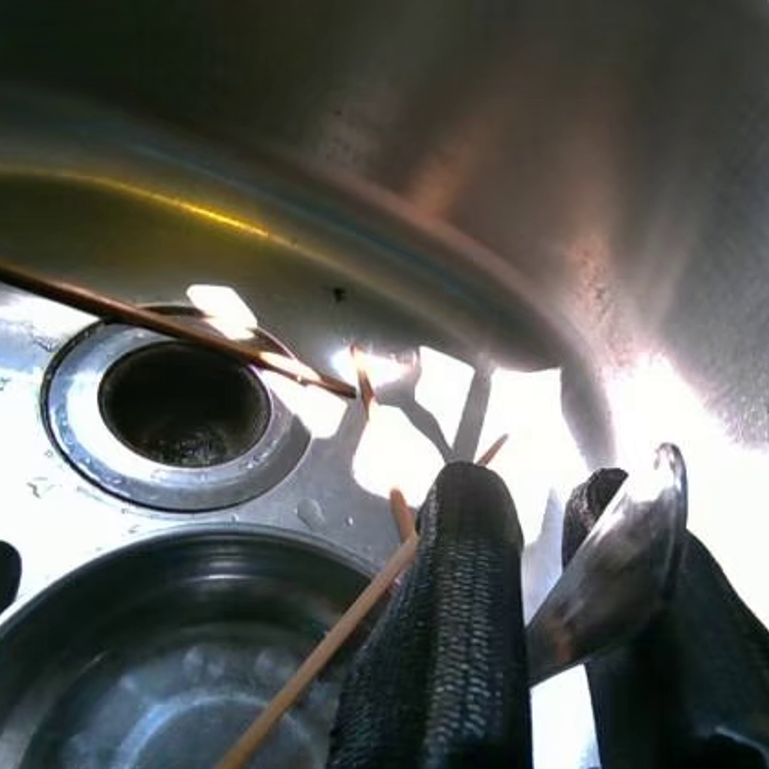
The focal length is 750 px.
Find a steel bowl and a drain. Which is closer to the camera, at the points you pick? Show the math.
Steel bowl: at (100, 698), depth ~ 24.4 cm
Drain: at (162, 421), depth ~ 32.8 cm
Compare the depths: 24.4 < 32.8
Closer to the camera: steel bowl
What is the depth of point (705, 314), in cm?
31.0
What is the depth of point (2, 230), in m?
0.337
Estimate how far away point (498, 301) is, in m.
0.390
